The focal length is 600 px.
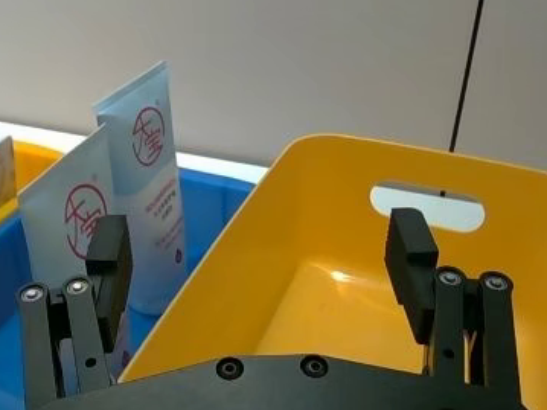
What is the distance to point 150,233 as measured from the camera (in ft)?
1.291

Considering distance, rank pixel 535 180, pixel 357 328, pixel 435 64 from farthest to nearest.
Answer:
pixel 435 64 → pixel 357 328 → pixel 535 180

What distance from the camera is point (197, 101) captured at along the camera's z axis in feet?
1.948

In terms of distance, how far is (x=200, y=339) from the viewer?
30.0 centimetres

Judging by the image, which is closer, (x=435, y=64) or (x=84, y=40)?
(x=435, y=64)

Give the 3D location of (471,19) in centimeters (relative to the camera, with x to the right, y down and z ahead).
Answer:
(15.5, -14.6, 46.9)

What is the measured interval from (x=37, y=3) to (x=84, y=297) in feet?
1.725

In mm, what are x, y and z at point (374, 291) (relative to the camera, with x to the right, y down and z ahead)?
(72, 63, 445)

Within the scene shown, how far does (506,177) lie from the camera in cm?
37.2

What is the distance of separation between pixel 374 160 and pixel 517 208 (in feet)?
0.302

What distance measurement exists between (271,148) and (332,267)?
180 mm

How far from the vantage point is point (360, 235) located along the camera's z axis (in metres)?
0.439

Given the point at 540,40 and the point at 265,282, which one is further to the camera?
the point at 540,40

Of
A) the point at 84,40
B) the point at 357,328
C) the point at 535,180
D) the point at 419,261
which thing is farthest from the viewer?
the point at 84,40

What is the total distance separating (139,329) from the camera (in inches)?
16.59

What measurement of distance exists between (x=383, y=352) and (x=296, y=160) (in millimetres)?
139

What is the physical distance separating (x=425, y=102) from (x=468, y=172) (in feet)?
0.521

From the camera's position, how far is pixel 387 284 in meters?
0.448

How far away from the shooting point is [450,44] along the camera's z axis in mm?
486

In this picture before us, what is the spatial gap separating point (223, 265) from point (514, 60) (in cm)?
30.8

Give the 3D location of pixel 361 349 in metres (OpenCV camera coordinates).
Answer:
(0.058, 0.095, 0.406)

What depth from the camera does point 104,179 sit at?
0.339 meters

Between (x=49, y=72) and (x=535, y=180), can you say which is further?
(x=49, y=72)
